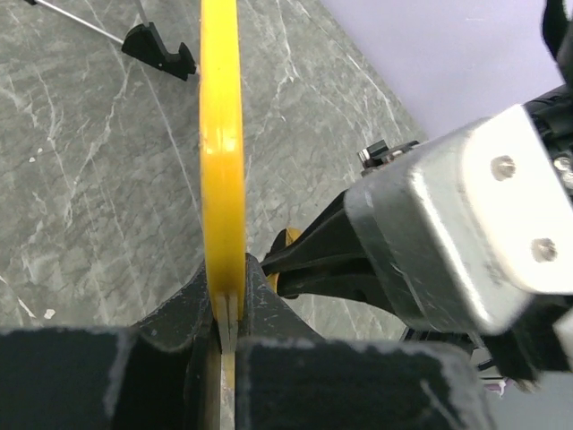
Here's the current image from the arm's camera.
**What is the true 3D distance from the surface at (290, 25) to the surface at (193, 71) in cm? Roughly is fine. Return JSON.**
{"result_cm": 23}

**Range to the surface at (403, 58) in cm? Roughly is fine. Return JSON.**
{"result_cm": 65}

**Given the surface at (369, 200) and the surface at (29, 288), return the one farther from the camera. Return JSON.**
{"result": "surface at (29, 288)"}

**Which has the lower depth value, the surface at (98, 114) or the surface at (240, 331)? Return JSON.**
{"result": "surface at (240, 331)"}

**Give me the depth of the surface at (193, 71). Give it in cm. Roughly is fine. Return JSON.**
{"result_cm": 40}

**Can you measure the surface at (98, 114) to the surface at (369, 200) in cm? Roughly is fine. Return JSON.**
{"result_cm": 32}

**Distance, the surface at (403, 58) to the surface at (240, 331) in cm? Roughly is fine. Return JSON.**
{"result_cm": 67}

